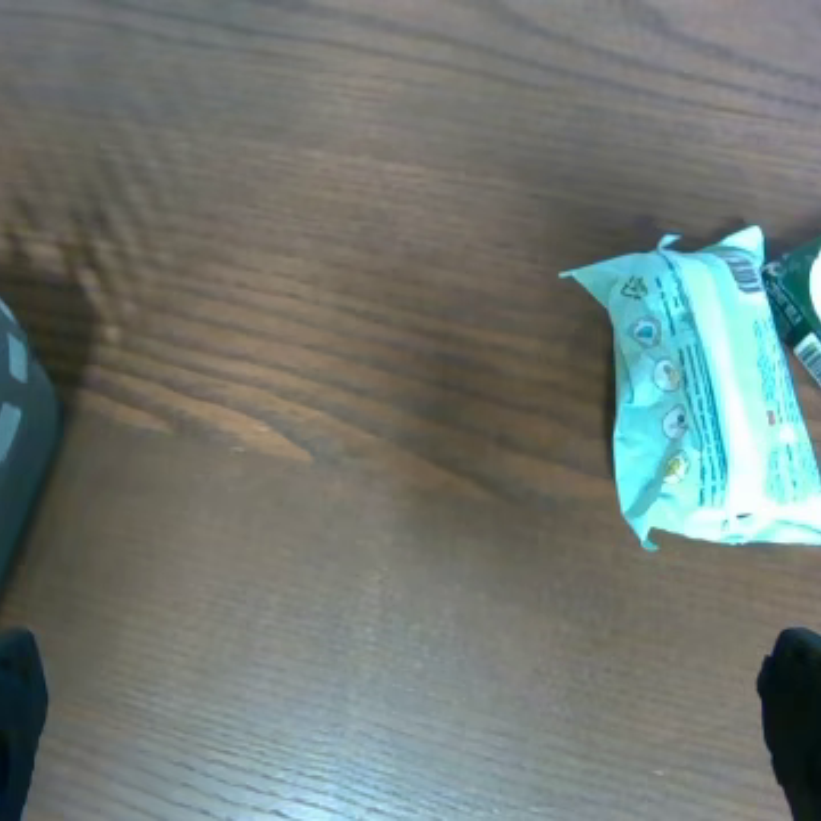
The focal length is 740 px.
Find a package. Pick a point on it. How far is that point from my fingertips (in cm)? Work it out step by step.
Where the fingertips would meet: pixel (390, 675), depth ≈ 9.5 cm
Package: pixel (719, 482), depth ≈ 25.0 cm
Forward = object depth - fingertip depth = 25.0 - 9.5 = 15.5 cm
Right of the fingertips ≈ 11.0 cm
Down from the fingertips ≈ -1.0 cm
Distance = sqrt(forward^2 + right^2 + down^2) = sqrt(15.5^2 + 11.0^2 + (-1.0)^2) = 19.0 cm
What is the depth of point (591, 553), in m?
0.282
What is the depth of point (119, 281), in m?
0.334
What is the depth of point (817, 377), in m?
0.288
